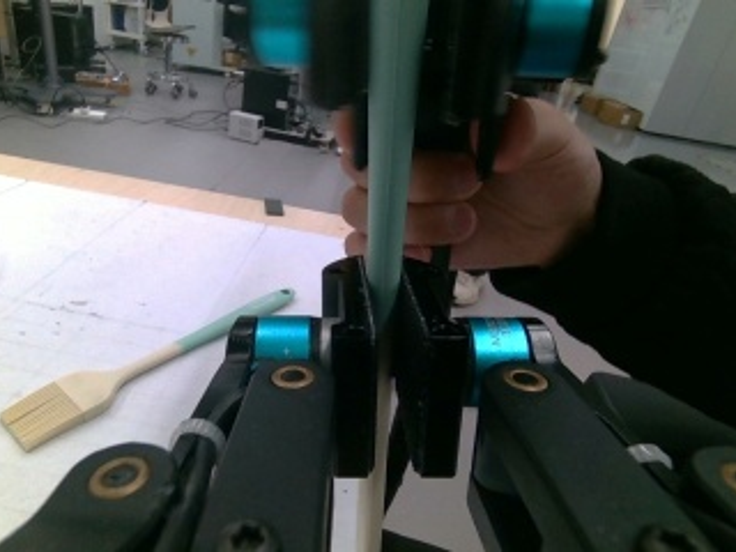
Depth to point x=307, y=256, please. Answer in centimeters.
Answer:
44.8
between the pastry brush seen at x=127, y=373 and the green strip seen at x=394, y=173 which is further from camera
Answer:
pastry brush
